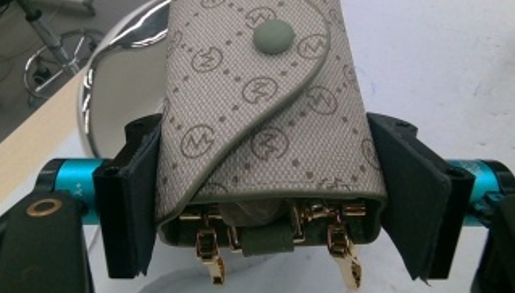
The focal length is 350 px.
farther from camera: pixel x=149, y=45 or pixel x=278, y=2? Pixel x=149, y=45.
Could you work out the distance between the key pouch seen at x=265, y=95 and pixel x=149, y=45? Approximately 9.7 cm.
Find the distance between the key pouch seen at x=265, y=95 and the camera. Approximately 8.7 cm.
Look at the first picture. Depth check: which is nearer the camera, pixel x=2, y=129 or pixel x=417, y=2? Pixel x=417, y=2.
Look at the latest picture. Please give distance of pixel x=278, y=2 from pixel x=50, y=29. Approximately 113.7 cm.
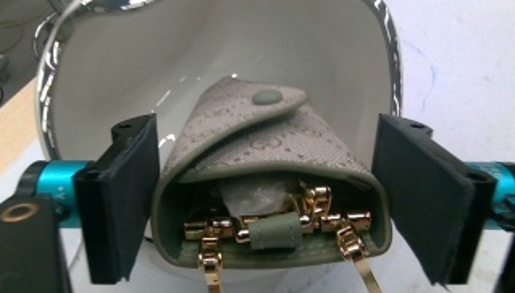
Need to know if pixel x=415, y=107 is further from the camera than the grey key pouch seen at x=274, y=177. Yes.
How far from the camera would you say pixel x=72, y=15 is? Approximately 10.8 cm.
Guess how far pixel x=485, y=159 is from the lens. Approximately 19.2 cm.
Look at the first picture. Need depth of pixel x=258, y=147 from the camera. Approximately 8.4 cm.
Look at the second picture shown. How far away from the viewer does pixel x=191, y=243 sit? Approximately 8.1 cm.
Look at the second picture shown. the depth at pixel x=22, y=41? Approximately 125.3 cm.
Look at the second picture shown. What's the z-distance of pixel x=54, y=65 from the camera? Approximately 10.8 cm.
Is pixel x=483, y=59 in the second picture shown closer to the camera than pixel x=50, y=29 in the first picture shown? Yes.
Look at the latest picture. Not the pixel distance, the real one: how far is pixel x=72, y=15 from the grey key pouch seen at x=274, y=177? Approximately 8.5 cm.
